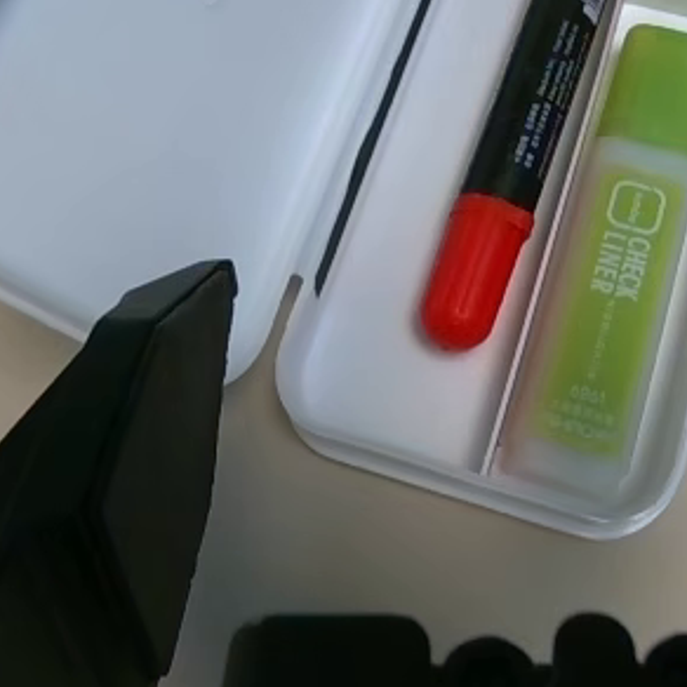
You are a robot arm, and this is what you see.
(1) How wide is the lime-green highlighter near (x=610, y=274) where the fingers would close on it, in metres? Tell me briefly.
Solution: A grasp on the lime-green highlighter near (x=610, y=274) requires a jaw opening of about 0.026 m.
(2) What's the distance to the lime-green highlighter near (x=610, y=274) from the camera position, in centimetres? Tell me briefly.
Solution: The depth of the lime-green highlighter near (x=610, y=274) is 19.9 cm.
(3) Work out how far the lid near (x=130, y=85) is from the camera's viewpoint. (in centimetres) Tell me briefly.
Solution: The z-distance from the camera to the lid near (x=130, y=85) is 16.8 cm.
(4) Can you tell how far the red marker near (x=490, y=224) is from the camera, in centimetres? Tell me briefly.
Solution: The distance from the camera to the red marker near (x=490, y=224) is 20.2 cm.
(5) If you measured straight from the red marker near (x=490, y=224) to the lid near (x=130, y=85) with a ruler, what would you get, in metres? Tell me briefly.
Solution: The distance of the red marker near (x=490, y=224) from the lid near (x=130, y=85) is about 0.079 m.
